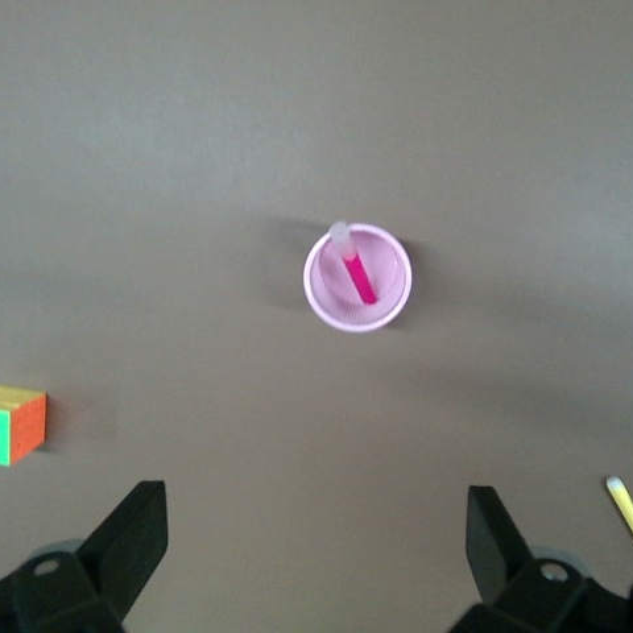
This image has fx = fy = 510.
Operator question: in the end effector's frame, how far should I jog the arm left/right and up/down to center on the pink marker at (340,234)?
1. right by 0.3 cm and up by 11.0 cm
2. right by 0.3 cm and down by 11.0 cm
1
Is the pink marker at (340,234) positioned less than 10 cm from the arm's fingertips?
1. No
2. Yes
1
